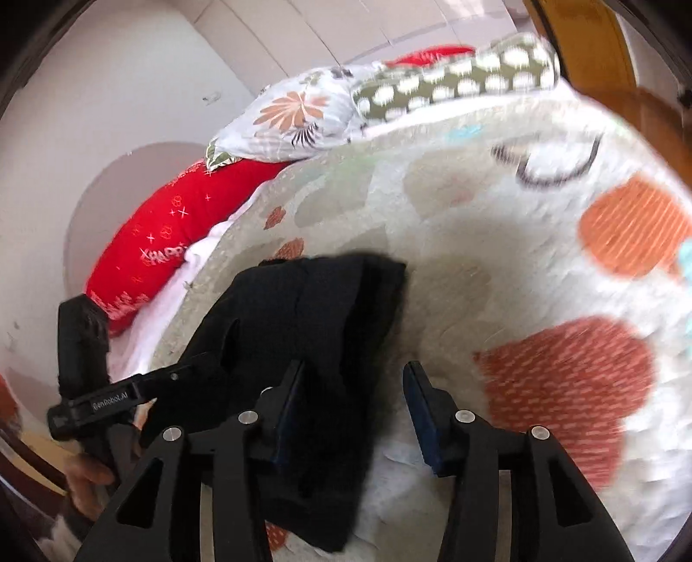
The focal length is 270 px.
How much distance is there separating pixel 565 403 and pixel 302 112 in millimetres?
671

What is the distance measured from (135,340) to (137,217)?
0.375m

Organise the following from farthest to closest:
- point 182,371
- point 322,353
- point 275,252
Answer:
point 275,252 → point 182,371 → point 322,353

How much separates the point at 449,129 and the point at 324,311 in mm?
324

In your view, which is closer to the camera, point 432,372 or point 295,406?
point 295,406

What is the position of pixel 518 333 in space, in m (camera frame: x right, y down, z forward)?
(0.081, 0.017, 0.112)

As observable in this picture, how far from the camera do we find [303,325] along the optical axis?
13.9 centimetres

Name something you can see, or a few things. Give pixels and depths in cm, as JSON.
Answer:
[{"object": "floral pillow", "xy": [294, 117], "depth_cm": 50.0}, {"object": "red pillow", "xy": [164, 242], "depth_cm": 61.1}, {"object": "olive dotted bolster", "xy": [454, 82], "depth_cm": 31.7}, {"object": "pants", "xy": [312, 311], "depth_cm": 14.0}]

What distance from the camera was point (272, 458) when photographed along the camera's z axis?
0.205 ft

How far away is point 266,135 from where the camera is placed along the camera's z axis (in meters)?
0.501

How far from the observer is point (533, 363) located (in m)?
0.099

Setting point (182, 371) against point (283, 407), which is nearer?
point (283, 407)

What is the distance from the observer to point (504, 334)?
116 millimetres

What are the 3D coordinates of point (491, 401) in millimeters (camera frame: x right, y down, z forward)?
(63, 47, 103)

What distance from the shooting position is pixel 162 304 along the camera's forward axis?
1.908ft

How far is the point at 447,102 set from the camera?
351mm

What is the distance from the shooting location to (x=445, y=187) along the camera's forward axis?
0.216 meters

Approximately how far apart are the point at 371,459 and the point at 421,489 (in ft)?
0.102
